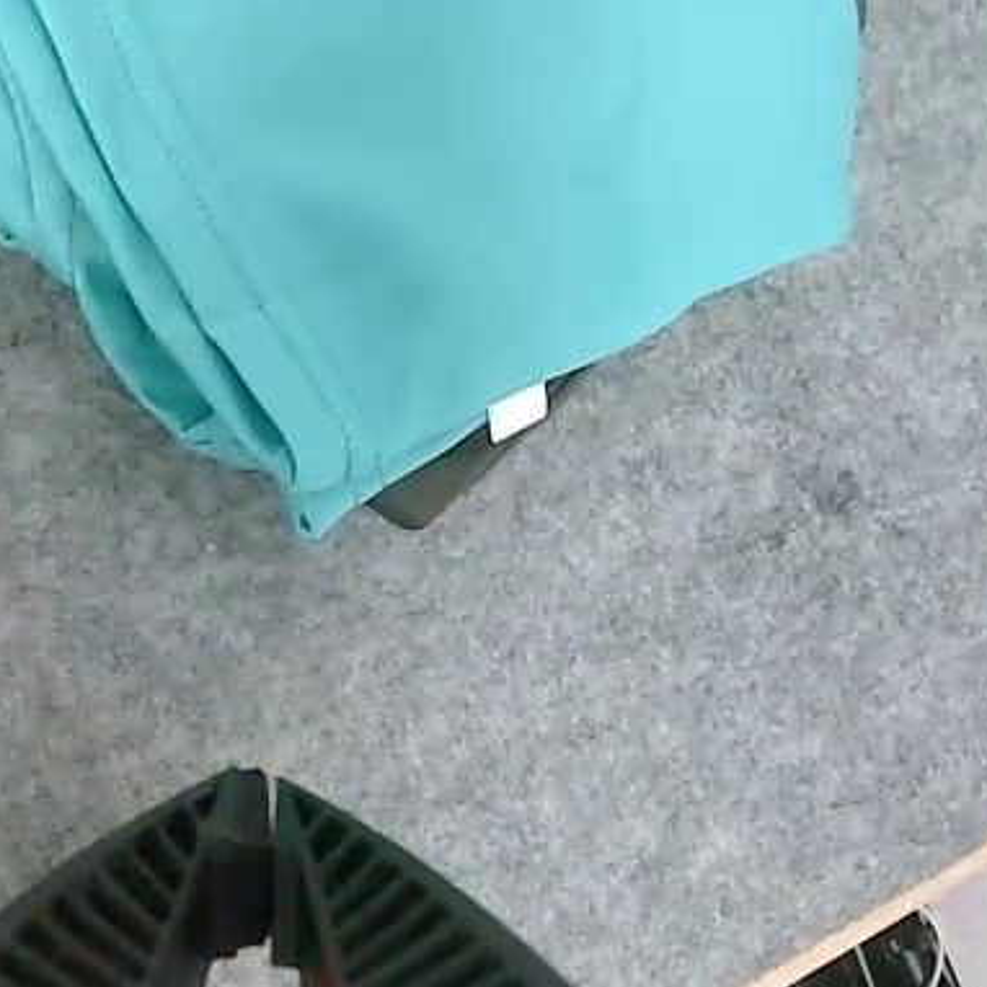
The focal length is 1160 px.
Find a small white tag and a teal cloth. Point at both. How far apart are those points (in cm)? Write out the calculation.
Small white tag: pixel (518, 409), depth ≈ 23.6 cm
Teal cloth: pixel (334, 220), depth ≈ 22.1 cm
Offset across the image ≈ 5.0 cm
Depth offset = 23.6 - 22.1 = 1.5 cm
Total distance = √(offset across the image² + depth offset²) = √(5.0² + 1.5²) = 5.2 cm
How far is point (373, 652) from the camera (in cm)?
26.9
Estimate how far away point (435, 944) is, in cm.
10.3
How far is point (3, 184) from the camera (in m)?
0.218
